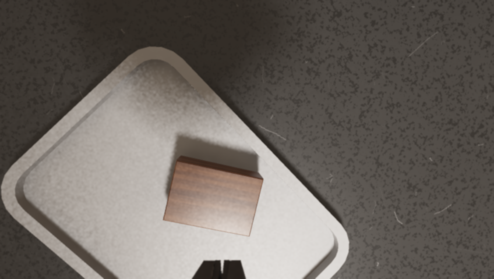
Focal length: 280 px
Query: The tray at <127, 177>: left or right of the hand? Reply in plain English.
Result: The tray? left.
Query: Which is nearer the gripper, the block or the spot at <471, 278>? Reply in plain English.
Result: Go with the block.
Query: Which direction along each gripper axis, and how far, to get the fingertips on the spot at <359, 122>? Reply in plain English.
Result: It's 0.089 meters to the right, 0.011 meters up and 0.125 meters forward.
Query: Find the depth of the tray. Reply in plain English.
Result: The tray sits about 0.184 meters away.
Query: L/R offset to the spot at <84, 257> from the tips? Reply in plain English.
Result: Close to 0.099 meters to the left.
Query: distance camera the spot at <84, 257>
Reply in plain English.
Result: Around 0.180 meters.
